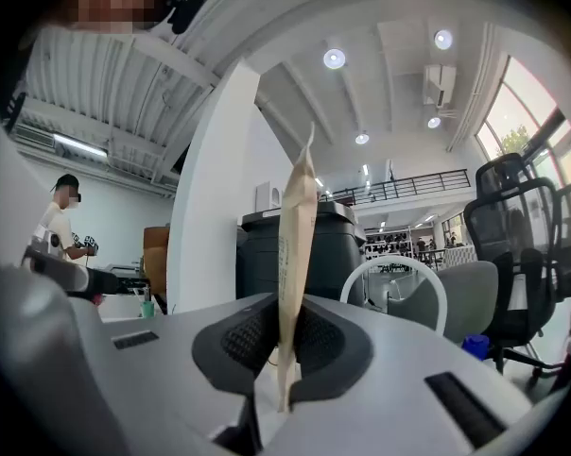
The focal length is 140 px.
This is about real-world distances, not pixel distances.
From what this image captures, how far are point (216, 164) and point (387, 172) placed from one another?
642.3 cm

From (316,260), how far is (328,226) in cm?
13.3

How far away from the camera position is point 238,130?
68.3 cm

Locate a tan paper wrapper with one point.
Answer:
[297,257]

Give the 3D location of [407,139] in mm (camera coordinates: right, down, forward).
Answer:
(4707, -3396, 3859)

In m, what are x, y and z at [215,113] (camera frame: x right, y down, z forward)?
(-0.354, -0.562, 0.548)

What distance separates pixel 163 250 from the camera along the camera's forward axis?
1.220m

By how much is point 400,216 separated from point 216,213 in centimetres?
622.4

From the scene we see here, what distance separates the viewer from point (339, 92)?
3.362m

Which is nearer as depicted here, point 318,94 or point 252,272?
point 252,272

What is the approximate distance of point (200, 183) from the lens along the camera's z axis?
0.502m

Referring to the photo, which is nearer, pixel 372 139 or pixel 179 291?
pixel 179 291

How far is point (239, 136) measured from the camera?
687mm

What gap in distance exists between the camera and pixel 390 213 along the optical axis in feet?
14.939

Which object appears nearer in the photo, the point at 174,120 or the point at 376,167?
the point at 174,120

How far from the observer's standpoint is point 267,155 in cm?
254.9

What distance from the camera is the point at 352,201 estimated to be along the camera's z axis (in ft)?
18.322

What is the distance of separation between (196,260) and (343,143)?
667.3 cm
